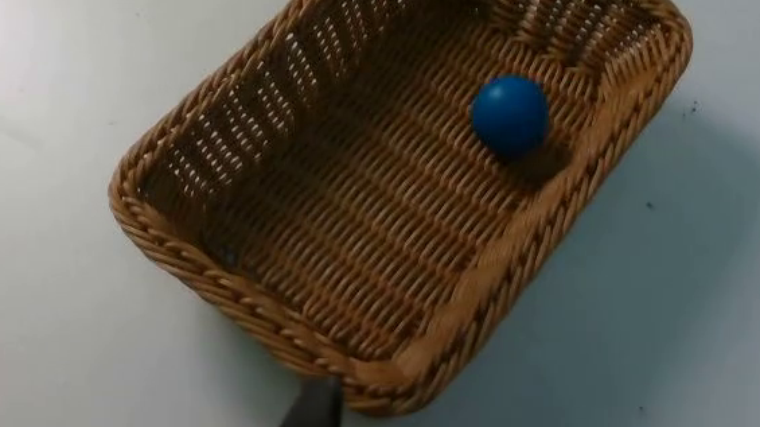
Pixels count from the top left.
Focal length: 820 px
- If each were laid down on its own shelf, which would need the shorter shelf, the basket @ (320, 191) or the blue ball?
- The blue ball
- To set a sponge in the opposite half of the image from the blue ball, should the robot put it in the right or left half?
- Left
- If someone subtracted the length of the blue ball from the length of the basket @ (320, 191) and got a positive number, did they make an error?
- No
